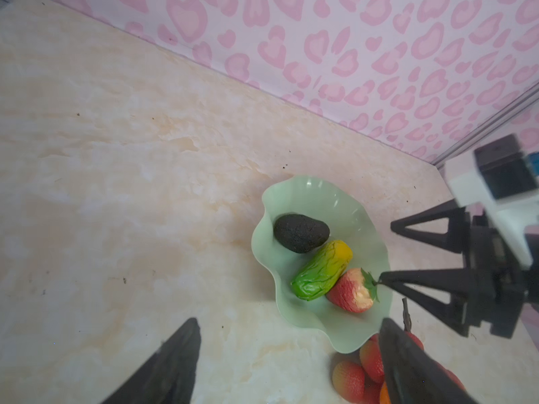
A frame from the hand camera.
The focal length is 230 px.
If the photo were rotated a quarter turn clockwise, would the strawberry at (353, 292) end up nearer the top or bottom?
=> bottom
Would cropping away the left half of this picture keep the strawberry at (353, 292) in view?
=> yes
